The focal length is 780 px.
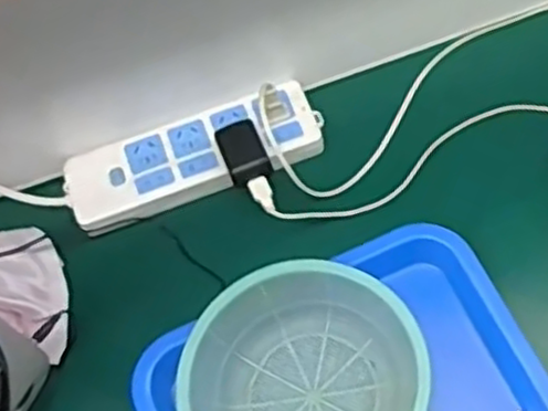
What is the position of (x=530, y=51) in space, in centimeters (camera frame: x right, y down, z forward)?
(26.7, -16.0, 79.6)

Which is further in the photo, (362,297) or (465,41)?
(465,41)

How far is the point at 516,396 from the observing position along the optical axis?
2.023ft

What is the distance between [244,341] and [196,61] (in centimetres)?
28.6

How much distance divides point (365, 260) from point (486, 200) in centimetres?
13.3

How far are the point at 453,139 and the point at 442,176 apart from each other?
38mm

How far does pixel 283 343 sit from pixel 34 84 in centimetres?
32.1

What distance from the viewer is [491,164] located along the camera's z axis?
714 millimetres

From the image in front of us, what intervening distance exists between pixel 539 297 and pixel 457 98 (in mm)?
226

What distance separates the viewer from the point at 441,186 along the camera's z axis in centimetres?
72.6

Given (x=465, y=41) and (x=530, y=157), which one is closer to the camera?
(x=530, y=157)

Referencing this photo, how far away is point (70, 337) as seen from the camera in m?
0.72

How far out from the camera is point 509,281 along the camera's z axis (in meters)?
0.68

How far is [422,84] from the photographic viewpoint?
31.20 inches

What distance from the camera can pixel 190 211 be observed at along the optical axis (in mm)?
752

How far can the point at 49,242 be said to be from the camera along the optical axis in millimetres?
756

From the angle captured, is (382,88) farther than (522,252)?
Yes

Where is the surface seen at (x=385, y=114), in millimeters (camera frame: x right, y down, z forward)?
(113, -92, 785)

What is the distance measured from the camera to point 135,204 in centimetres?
75.1

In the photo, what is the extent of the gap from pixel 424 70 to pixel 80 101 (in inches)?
13.38

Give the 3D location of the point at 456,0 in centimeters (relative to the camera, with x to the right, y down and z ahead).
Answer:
(18.9, -21.1, 80.0)
